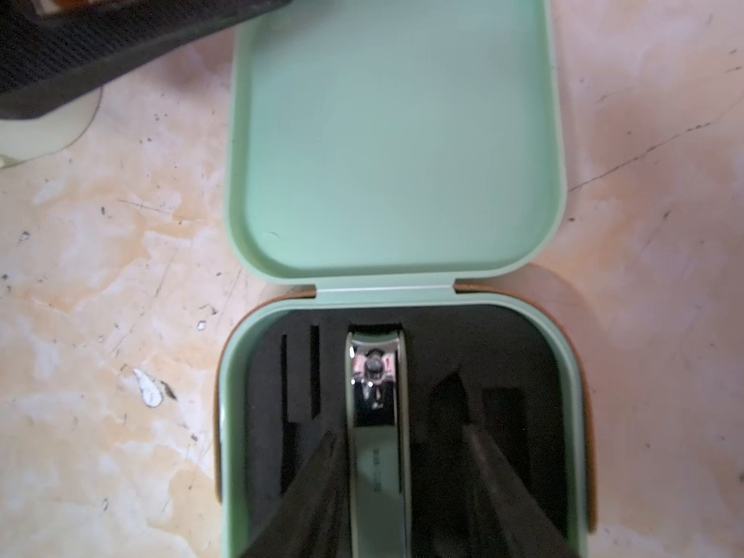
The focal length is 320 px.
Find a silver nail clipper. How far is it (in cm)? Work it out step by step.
Pixel: (374, 352)
Opposite edges: (348, 448), (408, 446)
Span in pixels = sqrt((408 - 348)**2 + (448 - 446)**2) = 60 px
Real span ~ 1.9 cm
Distance from the camera = focal length * real span / span in pixels = 320 * 1.9 / 60 = 10.1 cm
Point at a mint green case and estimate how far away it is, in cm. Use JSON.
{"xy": [399, 180], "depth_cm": 11.1}
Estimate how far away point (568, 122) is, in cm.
10.8
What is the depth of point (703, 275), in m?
0.10
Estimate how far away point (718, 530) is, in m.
0.10
